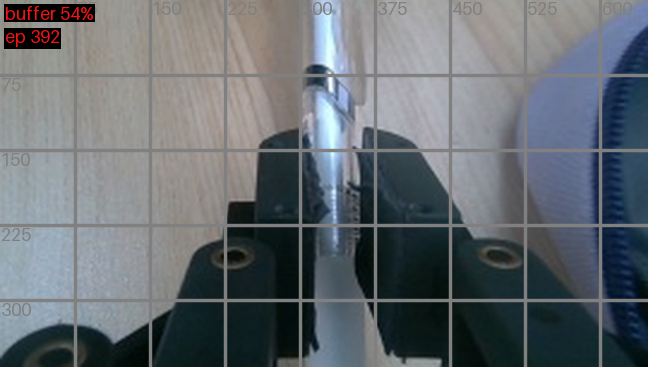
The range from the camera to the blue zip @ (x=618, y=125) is 0.105 m.
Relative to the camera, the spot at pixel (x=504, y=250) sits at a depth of 0.074 m.
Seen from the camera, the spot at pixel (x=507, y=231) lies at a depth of 0.135 m.
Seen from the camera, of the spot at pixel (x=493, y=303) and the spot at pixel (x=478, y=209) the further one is the spot at pixel (x=478, y=209).
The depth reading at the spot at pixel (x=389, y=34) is 0.159 m.
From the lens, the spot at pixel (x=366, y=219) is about 0.092 m away.
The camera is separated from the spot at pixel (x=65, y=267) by 0.131 m.
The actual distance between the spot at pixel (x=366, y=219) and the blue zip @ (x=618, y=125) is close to 0.055 m.
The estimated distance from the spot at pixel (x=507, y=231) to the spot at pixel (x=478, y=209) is 0.009 m.
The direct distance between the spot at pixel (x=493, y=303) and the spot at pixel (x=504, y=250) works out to 0.013 m.
